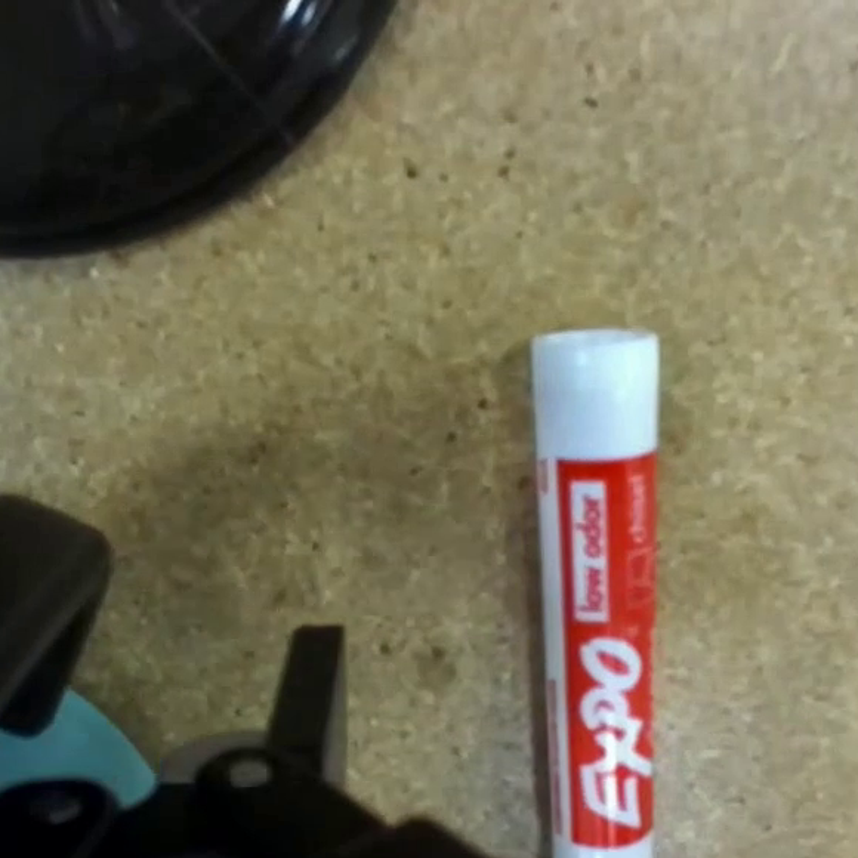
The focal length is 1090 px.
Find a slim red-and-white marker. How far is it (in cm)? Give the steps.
Pixel: (592, 364)
Endpoints: (545, 622), (654, 622)
Apparent size = 654 - 545 = 109 px
Physical size ≈ 1.7 cm
Depth = focal length * physical size / apparent size = 1090 * 1.7 / 109 = 17.0 cm
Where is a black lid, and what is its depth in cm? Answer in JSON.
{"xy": [6, 127], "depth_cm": 15.3}
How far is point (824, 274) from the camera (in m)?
0.17
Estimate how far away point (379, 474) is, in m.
0.18
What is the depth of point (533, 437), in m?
0.18
